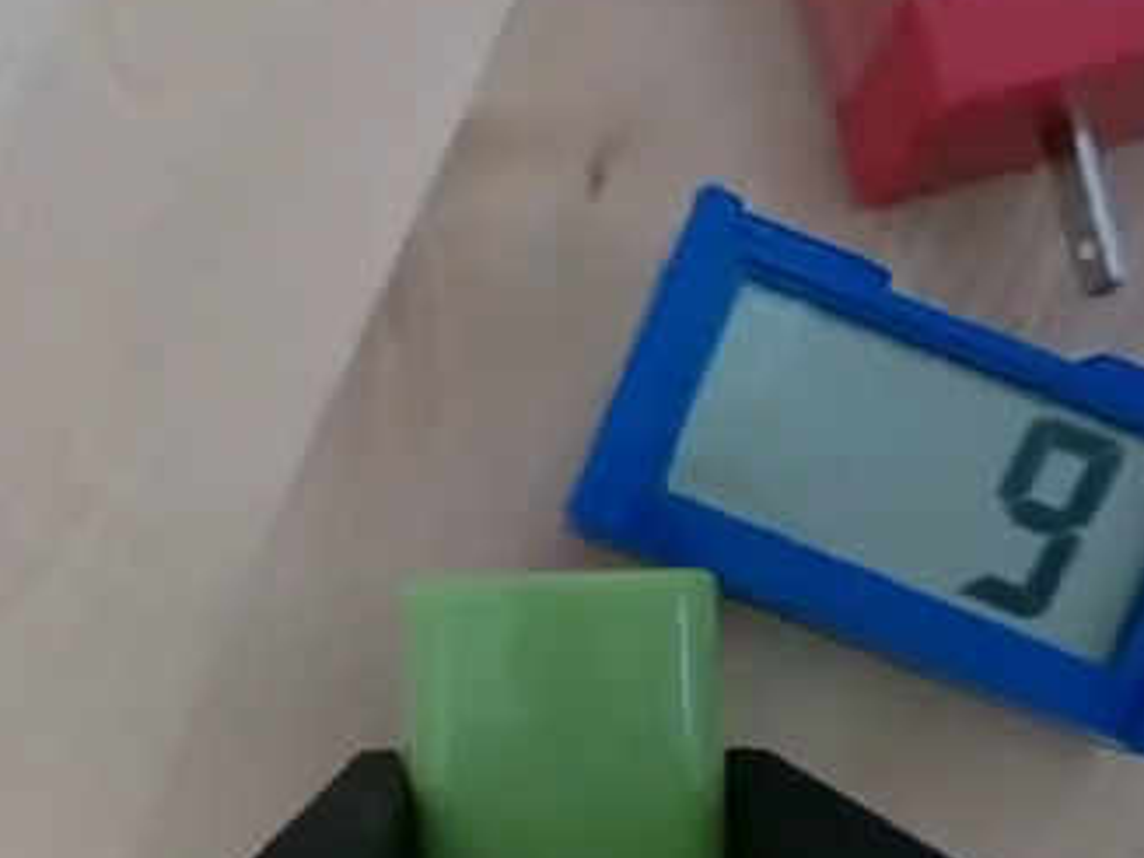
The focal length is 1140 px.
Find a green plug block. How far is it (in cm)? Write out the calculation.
Position in the image: (565, 758)
Edges: (415, 783), (723, 773)
Span in the image = √((723 − 415)² + (783 − 773)²) = 308 px
Real span ≈ 2.6 cm
Depth = focal length × real span / span in the image = 1140 × 2.6 / 308 = 9.6 cm
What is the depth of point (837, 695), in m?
0.119
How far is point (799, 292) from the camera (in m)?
0.106
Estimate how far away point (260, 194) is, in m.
0.122
